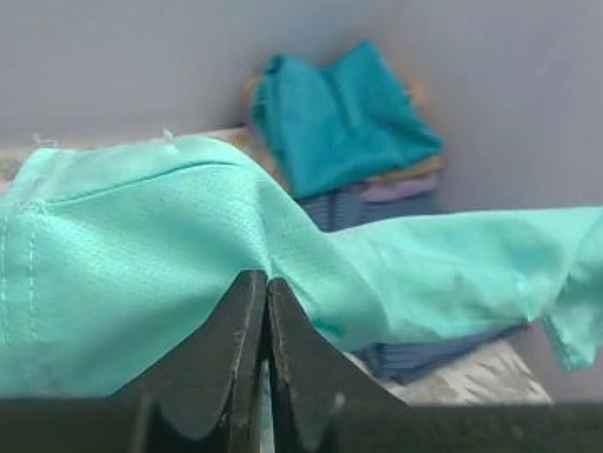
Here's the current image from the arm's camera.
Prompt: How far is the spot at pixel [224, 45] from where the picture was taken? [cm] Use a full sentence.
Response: The estimated depth of the spot at pixel [224, 45] from the camera is 86.3 cm.

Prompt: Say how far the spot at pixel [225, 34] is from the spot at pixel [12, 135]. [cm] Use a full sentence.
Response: In the real scene, the spot at pixel [225, 34] and the spot at pixel [12, 135] are separated by 29.9 cm, point to point.

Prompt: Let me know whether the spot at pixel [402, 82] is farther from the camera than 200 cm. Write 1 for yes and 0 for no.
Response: 0

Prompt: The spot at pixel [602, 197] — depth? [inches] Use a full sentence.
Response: The z-distance from the camera to the spot at pixel [602, 197] is 33.0 in.

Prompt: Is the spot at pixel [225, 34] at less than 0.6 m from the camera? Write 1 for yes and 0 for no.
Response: 0

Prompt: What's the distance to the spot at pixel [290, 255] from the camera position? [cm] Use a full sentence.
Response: Looking through the camera, the spot at pixel [290, 255] is about 17.6 cm away.

